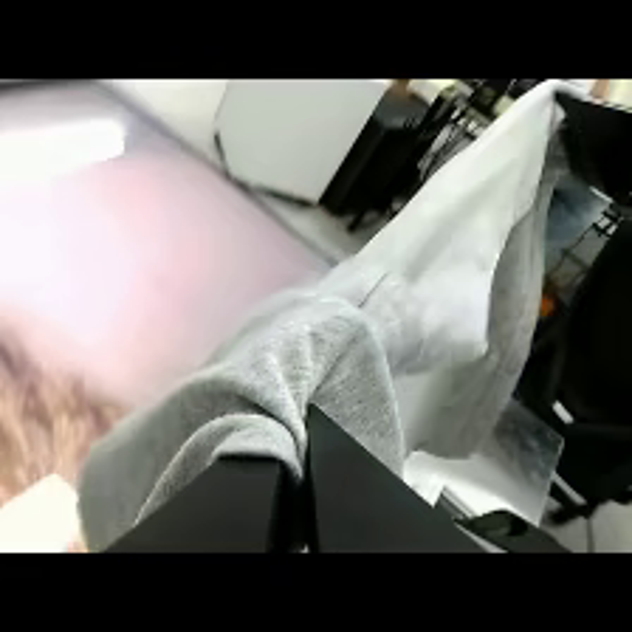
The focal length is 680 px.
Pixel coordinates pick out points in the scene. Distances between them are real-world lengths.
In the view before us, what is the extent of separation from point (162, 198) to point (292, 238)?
9.88 inches

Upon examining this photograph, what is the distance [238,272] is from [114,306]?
0.25 m

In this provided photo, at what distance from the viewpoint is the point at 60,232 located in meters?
0.96

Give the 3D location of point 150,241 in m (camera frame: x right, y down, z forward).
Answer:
(-0.221, -0.132, 1.046)

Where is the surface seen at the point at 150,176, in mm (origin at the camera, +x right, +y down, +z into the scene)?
(-247, -260, 1166)

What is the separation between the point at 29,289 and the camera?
860mm

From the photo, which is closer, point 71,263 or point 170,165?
point 71,263

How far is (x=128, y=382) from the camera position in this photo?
0.83m

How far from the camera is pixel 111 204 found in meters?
1.06

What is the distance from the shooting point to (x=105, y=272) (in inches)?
37.31

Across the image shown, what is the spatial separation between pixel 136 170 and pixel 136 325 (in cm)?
37.1

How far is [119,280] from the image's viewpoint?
95.0cm

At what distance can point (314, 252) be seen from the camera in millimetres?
1259

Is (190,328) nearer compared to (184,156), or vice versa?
(190,328)

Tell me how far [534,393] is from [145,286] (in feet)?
2.59

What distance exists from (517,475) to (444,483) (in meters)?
0.19

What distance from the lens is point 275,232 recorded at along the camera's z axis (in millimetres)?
1237

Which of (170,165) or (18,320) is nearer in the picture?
(18,320)

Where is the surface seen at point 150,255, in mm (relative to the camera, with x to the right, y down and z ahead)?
(-216, -108, 1022)

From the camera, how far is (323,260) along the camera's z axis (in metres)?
1.25

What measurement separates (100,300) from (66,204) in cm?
19.3
